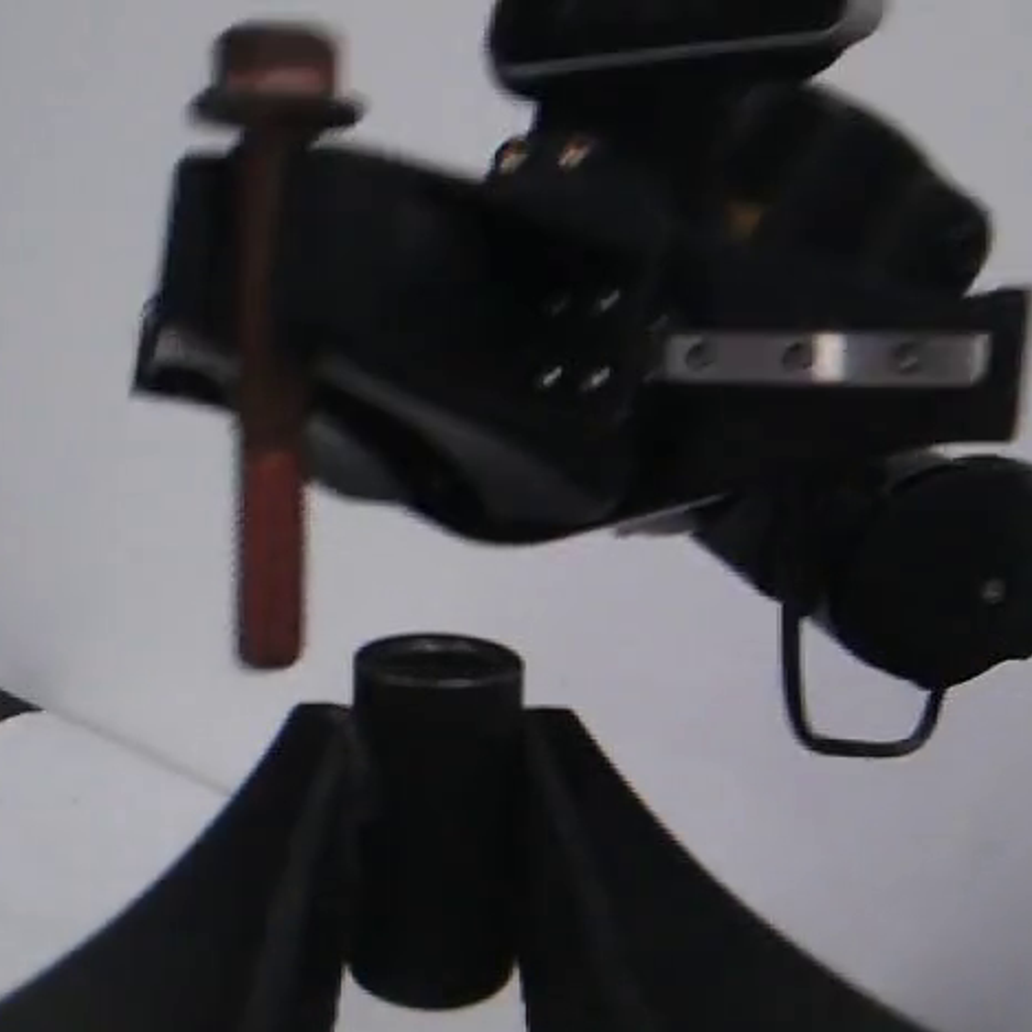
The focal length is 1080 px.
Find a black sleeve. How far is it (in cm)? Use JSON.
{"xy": [434, 828], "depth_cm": 10.2}
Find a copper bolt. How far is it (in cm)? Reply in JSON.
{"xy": [271, 375], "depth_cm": 12.6}
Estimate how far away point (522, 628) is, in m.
0.714
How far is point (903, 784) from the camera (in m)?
0.658
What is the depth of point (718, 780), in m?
0.695
